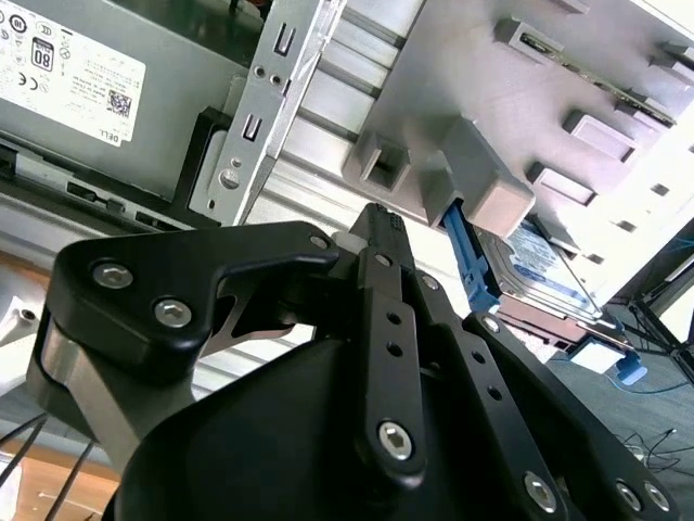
Q: which is deeper the holder at pixel [486, 182] or point [527, 115]
A: point [527, 115]
Q: Tell me the distance from the viewpoint to the disk at pixel [553, 254]. Use mm.
A: approximately 330 millimetres
Q: Which one's nearer, point [685, 157] or point [622, 472]?
A: point [622, 472]
Q: Now determine: point [608, 78] or point [313, 384], which is farther from the camera?
A: point [608, 78]
Q: What is the depth value of point [595, 232] in mm?
A: approximately 393 millimetres
Q: Tell me the distance between the camera and point [185, 420]. Use mm.
A: approximately 61 millimetres
Q: How far are the holder at pixel [486, 182] and the disk at pixel [553, 254] from each other in mm?
A: approximately 140 millimetres
